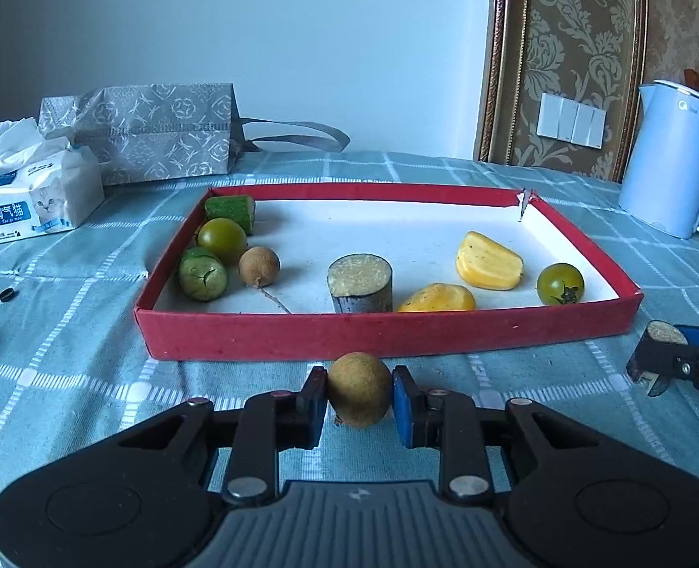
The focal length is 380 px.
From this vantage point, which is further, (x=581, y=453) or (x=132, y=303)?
(x=132, y=303)

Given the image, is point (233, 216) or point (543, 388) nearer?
point (543, 388)

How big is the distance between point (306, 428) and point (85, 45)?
0.904 m

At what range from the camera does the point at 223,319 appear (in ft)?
0.552

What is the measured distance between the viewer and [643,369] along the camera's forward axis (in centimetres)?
16.5

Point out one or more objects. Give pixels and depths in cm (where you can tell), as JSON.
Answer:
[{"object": "grey gift bag", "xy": [145, 130], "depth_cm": 40.2}, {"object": "red tray", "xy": [388, 338], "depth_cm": 18.5}, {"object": "tissue pack", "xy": [34, 191]}, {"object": "round brown longan", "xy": [360, 398], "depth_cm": 12.9}, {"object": "pale blue kettle", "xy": [676, 171]}]

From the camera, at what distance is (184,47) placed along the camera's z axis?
1.937ft

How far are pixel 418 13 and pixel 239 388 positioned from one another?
73.3cm

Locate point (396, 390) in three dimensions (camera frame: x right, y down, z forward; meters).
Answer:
(0.016, 0.036, 0.124)

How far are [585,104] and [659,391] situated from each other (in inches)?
27.36

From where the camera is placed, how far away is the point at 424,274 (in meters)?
0.271

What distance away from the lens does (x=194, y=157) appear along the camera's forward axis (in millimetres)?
421

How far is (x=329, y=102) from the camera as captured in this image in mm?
682

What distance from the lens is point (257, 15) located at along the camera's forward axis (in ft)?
1.887

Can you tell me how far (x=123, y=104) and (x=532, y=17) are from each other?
2.301 feet

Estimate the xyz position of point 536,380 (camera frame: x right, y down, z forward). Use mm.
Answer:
(104, 54, 188)

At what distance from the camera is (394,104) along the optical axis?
2.265 ft

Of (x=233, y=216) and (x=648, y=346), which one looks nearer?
(x=648, y=346)
